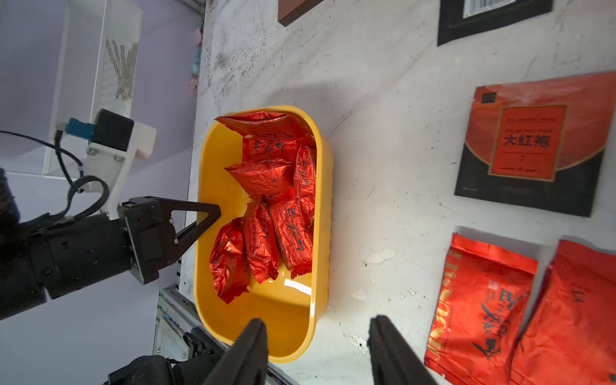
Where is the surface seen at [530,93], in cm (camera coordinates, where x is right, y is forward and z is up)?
(16.7, 17.3, 6.9)

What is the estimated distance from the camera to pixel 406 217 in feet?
0.751

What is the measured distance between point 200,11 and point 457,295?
845 millimetres

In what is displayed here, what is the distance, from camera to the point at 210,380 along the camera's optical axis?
0.217 feet

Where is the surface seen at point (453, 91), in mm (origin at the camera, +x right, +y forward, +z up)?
(131, 211, 85)

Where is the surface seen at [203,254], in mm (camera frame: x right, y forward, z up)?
(-132, 307, -74)

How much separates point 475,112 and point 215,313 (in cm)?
34.4

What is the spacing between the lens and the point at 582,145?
0.498ft

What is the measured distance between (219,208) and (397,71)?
252 mm

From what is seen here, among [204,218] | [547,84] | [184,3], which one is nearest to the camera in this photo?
[547,84]

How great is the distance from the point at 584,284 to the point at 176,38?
0.848 meters

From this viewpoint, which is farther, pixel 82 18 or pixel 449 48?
pixel 82 18

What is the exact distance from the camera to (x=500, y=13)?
190 mm

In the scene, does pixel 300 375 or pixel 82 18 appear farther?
pixel 82 18

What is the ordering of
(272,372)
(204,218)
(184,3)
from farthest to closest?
1. (184,3)
2. (272,372)
3. (204,218)

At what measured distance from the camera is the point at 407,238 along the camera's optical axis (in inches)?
8.92

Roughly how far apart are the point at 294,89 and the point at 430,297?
304 millimetres

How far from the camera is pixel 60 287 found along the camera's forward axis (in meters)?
0.195

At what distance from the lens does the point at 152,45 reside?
610 millimetres

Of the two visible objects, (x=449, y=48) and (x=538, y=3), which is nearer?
(x=538, y=3)

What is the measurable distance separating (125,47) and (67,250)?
43.1 cm

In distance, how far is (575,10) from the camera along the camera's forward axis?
0.162 meters

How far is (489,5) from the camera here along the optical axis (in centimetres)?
19.5
